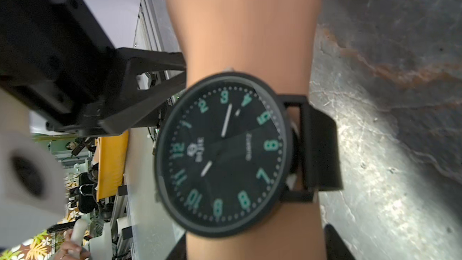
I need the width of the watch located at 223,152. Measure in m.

0.058

